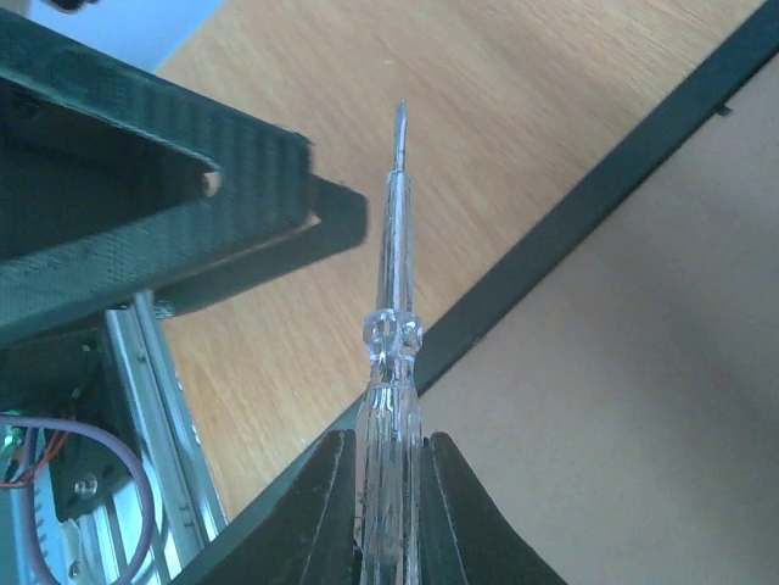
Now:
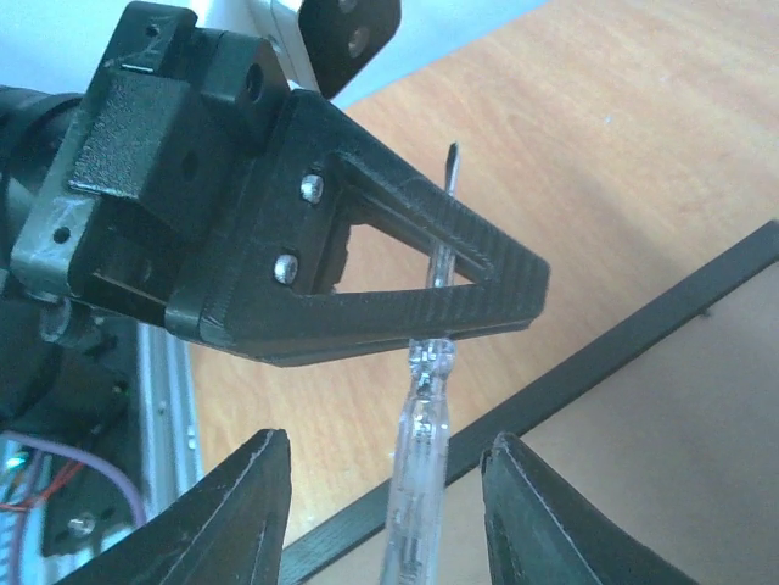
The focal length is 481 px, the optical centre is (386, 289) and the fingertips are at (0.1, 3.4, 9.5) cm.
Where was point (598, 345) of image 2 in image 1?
[589, 182]
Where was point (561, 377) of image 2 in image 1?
[549, 230]
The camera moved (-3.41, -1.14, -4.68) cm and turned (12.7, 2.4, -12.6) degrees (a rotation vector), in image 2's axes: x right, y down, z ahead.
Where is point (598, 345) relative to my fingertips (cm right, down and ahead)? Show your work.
In image 1: (589, 182)
Lens distortion: small
Without the rotation = (589, 182) rotated by (-12.7, -2.4, 12.6) degrees = (569, 333)
Shift in x = 569 - 598 = -29 px
Pixels from centre = 569 - 386 = 183 px
Depth = (focal length * move right - pixels from centre * move ahead) / shift = (481 * (-3.41) - 183 * (-4.68)) / (-29) = (-1640.21 - (-856.44)) / (-29) = -783.77 / (-29) = 27.0 cm
Right of the camera = (x - centre x) * depth / focal length = (598 - 386) * 27.0 / 481 = 11.9 cm
Down from the camera = (y - centre y) * depth / focal length = (345 - 289) * 27.0 / 481 = 3.1 cm
From the fingertips = (right, down, depth) - fingertips = (11.9, 3.1, 27.0) - (0.1, 3.4, 9.5) = (11.8, -0.3, 17.5) cm
Between the fingers? no
